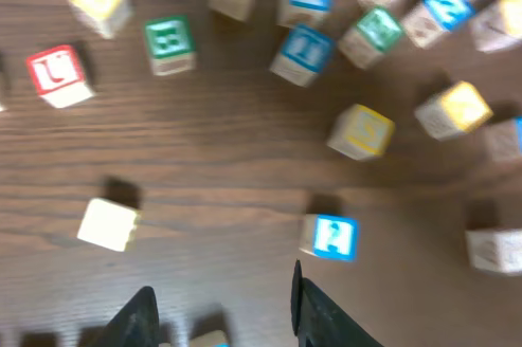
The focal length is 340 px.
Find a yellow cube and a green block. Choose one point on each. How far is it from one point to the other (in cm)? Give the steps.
Yellow cube: pixel (363, 128), depth ~ 25.5 cm
Green block: pixel (168, 31), depth ~ 24.7 cm
Offset in the image plane ~ 16.0 cm
Depth offset = 25.5 - 24.7 = 0.8 cm
Total distance = sqrt(offset in the image plane**2 + depth offset**2) = sqrt(16.0**2 + 0.8**2) = 16.0 cm
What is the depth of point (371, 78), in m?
0.291
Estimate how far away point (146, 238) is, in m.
0.264
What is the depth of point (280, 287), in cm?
27.1
